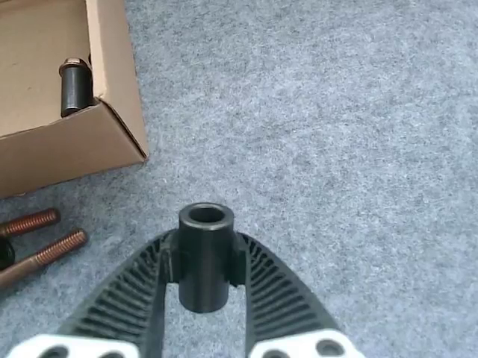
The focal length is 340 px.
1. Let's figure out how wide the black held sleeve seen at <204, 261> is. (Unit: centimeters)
1.7 cm
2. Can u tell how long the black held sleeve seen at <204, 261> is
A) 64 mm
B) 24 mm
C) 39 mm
C) 39 mm
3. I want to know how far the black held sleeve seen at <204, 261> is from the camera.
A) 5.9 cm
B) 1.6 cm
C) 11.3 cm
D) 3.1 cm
C) 11.3 cm
